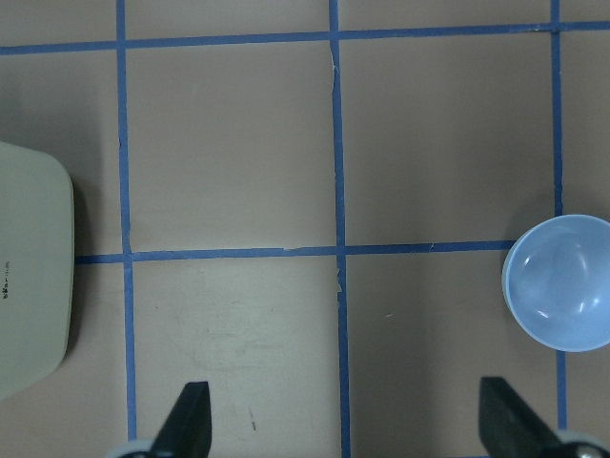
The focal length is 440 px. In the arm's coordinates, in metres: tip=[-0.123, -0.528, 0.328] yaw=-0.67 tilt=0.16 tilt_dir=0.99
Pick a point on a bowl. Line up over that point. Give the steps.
Bowl: pixel (556, 272)
Going straight down, the gripper lands at: (326, 294)
Error right in the image ≈ 0.253 m
Error up in the image ≈ 0.019 m
Image right, in the arm's axes = (cos(yaw), sin(yaw)) = (cos(-0.67), sin(-0.67)) = (0.784, -0.621)
Image up, in the arm's axes = (-sin(yaw), cos(yaw)) = (0.621, 0.784)
Move = error right × image right + error up × image up = 0.253 × (0.784, -0.621) + 0.019 × (0.621, 0.784) = (0.210, -0.142) m
New position = tip + move = (-0.123, -0.528) + (0.210, -0.142) = (0.087, -0.670) m
Length of the move = √(0.210² + (-0.142)²) = 0.254 m
Already lined up (within 0.02 m)? 0.254 ≥ 0.02, so no
